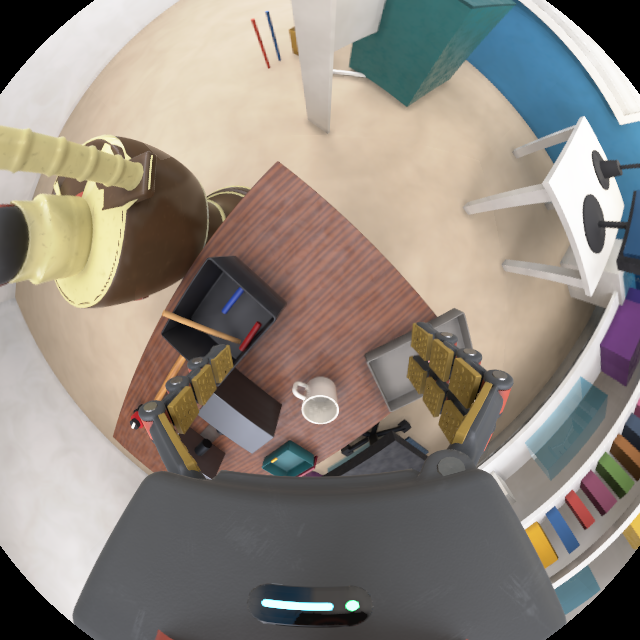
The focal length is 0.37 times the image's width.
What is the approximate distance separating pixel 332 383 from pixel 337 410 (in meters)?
0.085

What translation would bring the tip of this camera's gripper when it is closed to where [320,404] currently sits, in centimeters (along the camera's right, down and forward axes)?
(0.1, 20.9, 45.8)

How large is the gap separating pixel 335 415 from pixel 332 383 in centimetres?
9.0

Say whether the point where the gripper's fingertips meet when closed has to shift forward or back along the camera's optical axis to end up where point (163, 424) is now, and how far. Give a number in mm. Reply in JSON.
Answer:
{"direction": "back", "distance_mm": 89}

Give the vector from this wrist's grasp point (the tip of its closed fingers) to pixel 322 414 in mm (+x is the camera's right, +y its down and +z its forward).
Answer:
(6, 222, 416)

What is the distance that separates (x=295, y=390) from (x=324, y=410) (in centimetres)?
11.1

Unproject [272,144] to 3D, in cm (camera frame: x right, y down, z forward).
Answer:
(-27.4, -101.1, 107.9)

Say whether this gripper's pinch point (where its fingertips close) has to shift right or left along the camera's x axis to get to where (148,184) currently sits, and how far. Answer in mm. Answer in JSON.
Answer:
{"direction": "left", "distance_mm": 266}

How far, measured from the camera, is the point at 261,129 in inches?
41.21

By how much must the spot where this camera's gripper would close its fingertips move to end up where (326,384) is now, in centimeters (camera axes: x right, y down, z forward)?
(1.6, 13.8, 41.4)

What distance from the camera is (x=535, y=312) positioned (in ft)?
4.339

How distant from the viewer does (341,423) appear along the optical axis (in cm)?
66.5

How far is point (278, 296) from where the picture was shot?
0.542 metres

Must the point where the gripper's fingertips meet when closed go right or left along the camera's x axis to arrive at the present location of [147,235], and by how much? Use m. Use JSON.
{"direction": "left", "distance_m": 0.312}

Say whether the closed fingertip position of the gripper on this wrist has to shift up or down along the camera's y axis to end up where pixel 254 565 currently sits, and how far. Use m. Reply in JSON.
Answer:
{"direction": "down", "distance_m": 0.017}

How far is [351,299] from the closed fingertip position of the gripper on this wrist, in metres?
0.407

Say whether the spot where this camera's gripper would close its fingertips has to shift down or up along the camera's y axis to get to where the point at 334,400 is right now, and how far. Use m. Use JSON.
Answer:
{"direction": "down", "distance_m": 0.164}

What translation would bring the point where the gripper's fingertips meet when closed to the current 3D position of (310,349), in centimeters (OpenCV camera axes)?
(-2.4, 5.1, 43.1)

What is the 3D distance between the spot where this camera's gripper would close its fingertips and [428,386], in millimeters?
78

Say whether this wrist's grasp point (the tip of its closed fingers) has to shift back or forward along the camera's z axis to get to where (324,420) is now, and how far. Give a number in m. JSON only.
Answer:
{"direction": "forward", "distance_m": 0.391}
